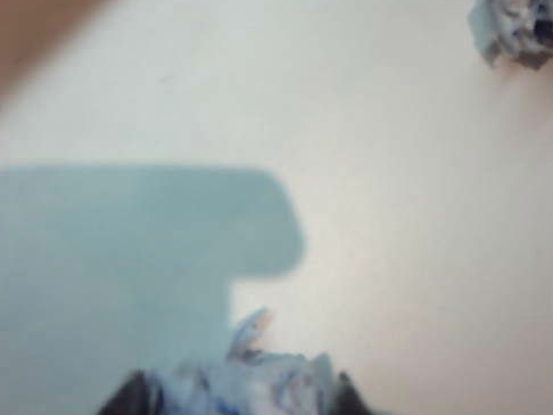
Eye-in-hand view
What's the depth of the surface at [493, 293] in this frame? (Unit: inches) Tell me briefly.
In camera coordinates, the surface at [493, 293] has a depth of 4.8 in.

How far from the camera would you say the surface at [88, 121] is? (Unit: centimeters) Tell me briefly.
The estimated depth of the surface at [88, 121] from the camera is 12.2 cm.

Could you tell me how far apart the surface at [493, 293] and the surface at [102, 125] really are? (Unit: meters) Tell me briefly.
Straight-line distance, the surface at [493, 293] to the surface at [102, 125]: 0.100 m.

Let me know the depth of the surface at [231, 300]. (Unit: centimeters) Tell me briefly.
The surface at [231, 300] sits 11.9 cm from the camera.

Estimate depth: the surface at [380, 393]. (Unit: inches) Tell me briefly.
The camera is separated from the surface at [380, 393] by 4.7 in.

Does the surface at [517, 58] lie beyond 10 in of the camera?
no

